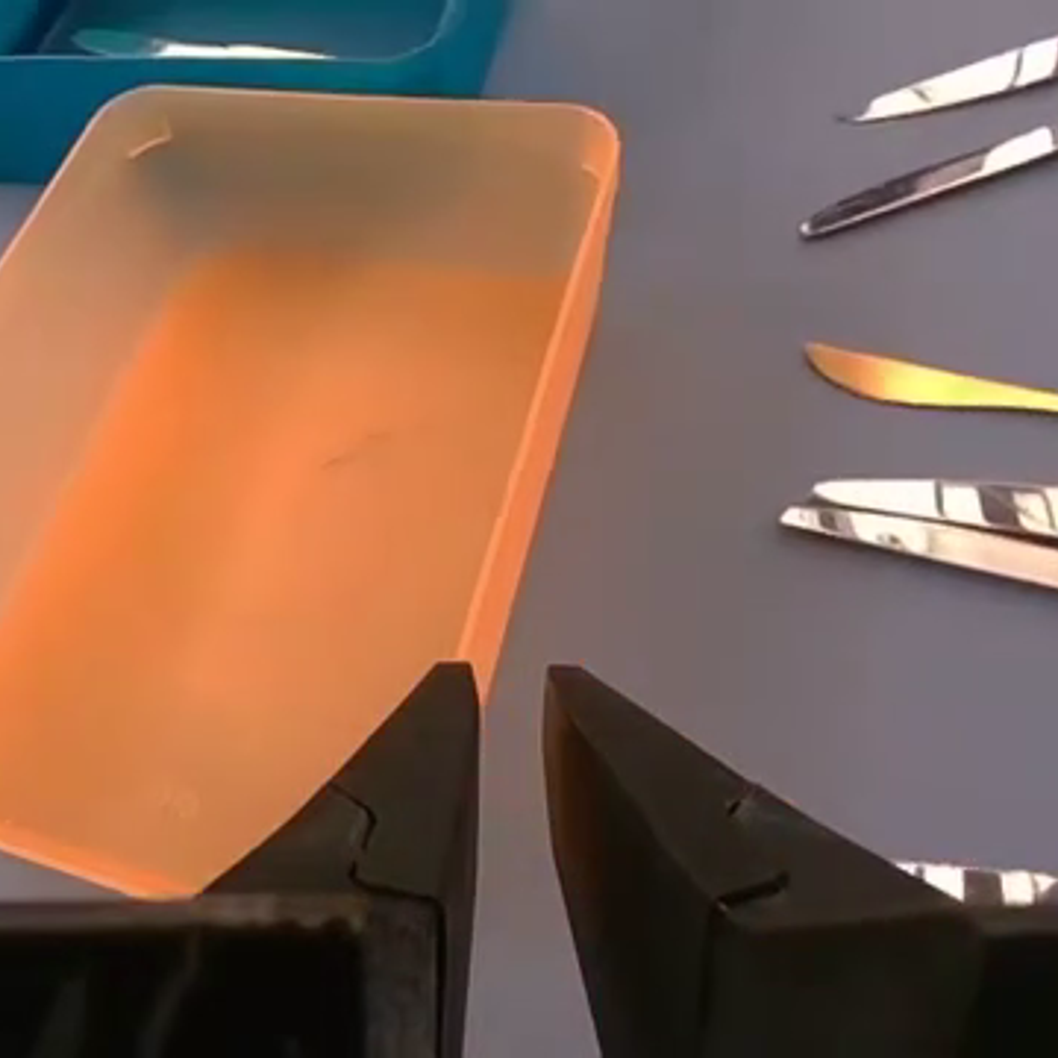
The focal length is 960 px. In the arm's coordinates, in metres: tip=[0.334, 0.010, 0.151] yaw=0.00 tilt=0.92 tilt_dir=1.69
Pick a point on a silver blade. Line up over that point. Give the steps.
Silver blade: at (1050, 568)
Going straight down, the gripper lands at: (557, 941)
Gap right in the image ≈ 0.144 m
Gap up in the image ≈ 0.092 m
Image right, in the arm's axes = (cos(yaw), sin(yaw)) = (cos(0.00), sin(0.00)) = (1.000, 0.000)
Image up, in the arm's axes = (-sin(yaw), cos(yaw)) = (0.000, 1.000)
Move = gap right * image right + gap up * image up = 0.144 * (1.000, 0.000) + 0.092 * (0.000, 1.000) = (0.144, 0.092) m
New position = tip + move = (0.334, 0.010) + (0.144, 0.092) = (0.478, 0.102) m
Length of the move = sqrt(0.144^2 + 0.092^2) = 0.171 m
Lined up before the move (within 0.02 m)? 0.171 >= 0.02, so no
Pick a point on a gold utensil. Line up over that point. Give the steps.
Gold utensil: at (889, 380)
Going straight down, the gripper lands at: (557, 941)
Gap right in the image ≈ 0.118 m
Gap up in the image ≈ 0.164 m
Image right, in the arm's axes = (cos(yaw), sin(yaw)) = (cos(0.00), sin(0.00)) = (1.000, 0.000)
Image up, in the arm's axes = (-sin(yaw), cos(yaw)) = (0.000, 1.000)
Move = gap right * image right + gap up * image up = 0.118 * (1.000, 0.000) + 0.164 * (0.000, 1.000) = (0.118, 0.164) m
New position = tip + move = (0.334, 0.010) + (0.118, 0.164) = (0.452, 0.174) m
Length of the move = sqrt(0.118^2 + 0.164^2) = 0.202 m
Lined up before the move (within 0.02 m)? 0.202 >= 0.02, so no
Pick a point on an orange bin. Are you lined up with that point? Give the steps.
Orange bin: at (174, 533)
Going straight down, the gripper lands at: (557, 941)
Gap right in the image ≈ -0.120 m
Gap up in the image ≈ 0.132 m
Image right, in the arm's axes = (cos(yaw), sin(yaw)) = (cos(0.00), sin(0.00)) = (1.000, 0.000)
Image up, in the arm's axes = (-sin(yaw), cos(yaw)) = (0.000, 1.000)
Move = gap right * image right + gap up * image up = -0.120 * (1.000, 0.000) + 0.132 * (0.000, 1.000) = (-0.120, 0.132) m
New position = tip + move = (0.334, 0.010) + (-0.120, 0.132) = (0.214, 0.142) m
Length of the move = sqrt((-0.120)^2 + 0.132^2) = 0.178 m
Lined up (within 0.02 m)? 0.178 >= 0.02, so no
